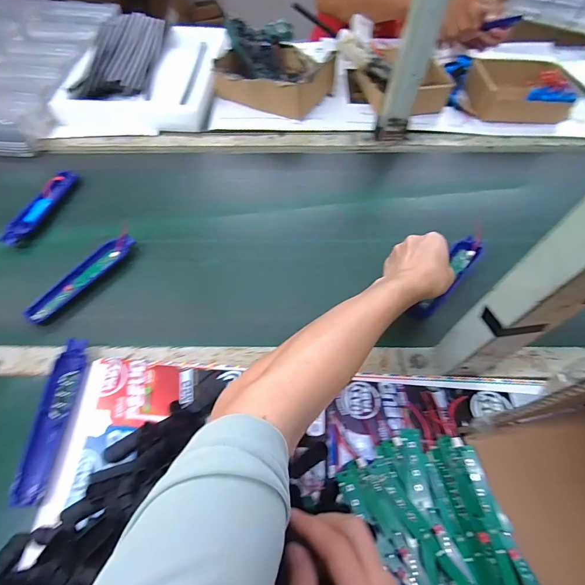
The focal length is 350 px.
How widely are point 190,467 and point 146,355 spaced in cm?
26.7

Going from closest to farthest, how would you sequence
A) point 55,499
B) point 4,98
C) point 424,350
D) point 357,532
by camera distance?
point 357,532 < point 55,499 < point 424,350 < point 4,98

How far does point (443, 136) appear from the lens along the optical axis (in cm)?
70.3

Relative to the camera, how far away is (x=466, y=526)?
334mm

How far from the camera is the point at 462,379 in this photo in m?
0.425

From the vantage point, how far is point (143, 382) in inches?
15.45

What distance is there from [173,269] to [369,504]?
1.325ft

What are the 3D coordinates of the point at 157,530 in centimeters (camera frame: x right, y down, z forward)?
(-6.4, 11.1, 16.1)

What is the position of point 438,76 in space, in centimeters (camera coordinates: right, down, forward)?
(28.6, -43.2, 70.3)

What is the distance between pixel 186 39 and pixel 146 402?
2.746 feet

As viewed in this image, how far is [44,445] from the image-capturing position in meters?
0.354

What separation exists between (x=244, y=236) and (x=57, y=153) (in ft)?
1.355

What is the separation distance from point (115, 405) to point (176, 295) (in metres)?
0.201

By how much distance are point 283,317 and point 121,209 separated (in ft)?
1.055

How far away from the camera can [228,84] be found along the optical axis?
0.667 m

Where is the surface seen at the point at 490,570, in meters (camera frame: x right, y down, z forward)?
(0.169, 0.239, 0.321)

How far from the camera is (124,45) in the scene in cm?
71.5

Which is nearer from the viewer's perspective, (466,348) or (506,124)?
(466,348)

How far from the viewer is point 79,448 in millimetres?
358

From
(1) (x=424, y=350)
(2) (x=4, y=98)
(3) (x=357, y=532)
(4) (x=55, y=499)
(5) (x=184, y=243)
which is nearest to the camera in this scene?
(3) (x=357, y=532)

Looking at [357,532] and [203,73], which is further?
[203,73]

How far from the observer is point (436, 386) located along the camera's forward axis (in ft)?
1.373

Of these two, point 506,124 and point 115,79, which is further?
point 506,124
